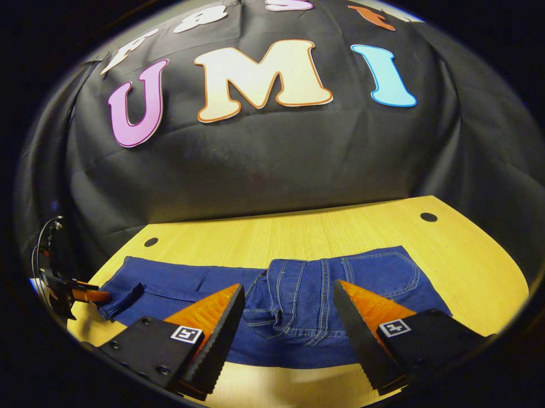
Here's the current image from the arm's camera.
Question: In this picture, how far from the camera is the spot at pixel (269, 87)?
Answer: 391 millimetres

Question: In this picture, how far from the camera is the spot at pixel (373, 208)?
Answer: 494 millimetres

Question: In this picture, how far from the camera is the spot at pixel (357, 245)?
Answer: 364 millimetres

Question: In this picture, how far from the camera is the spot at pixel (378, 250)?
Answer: 283 millimetres

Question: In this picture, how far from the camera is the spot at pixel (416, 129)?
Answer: 397 millimetres

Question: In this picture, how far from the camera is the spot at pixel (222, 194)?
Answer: 535 millimetres

